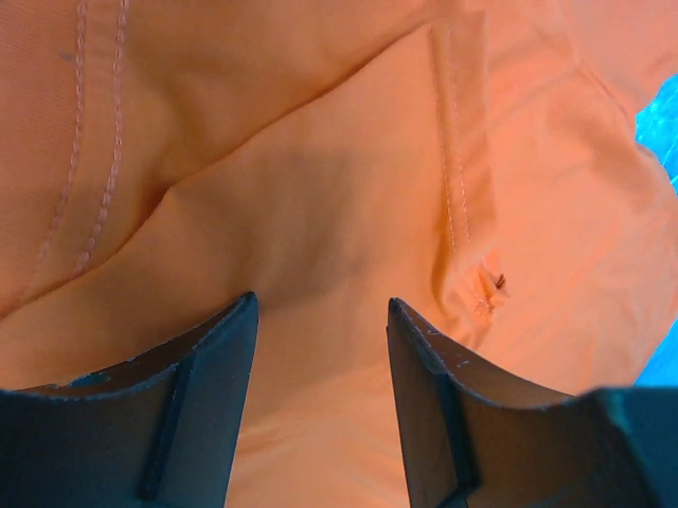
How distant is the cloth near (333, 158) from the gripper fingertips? 5.3 cm in a straight line.
